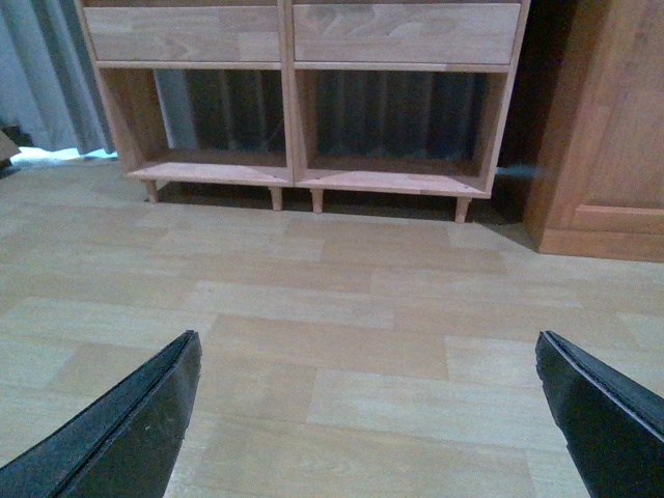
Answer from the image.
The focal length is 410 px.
### Need to know if point column 312, row 327 is further from the camera than point column 441, row 62.
No.

### Is it more than 1000 millimeters from the camera to point column 374, row 462?
No.

### If I'm looking through this camera, how far away is point column 175, row 148 in mm?
1557

### Is it the case that point column 223, row 307 lies farther from the camera than point column 303, row 190?
No.

### I'd like the distance from the camera to point column 635, row 362. [mm]
788

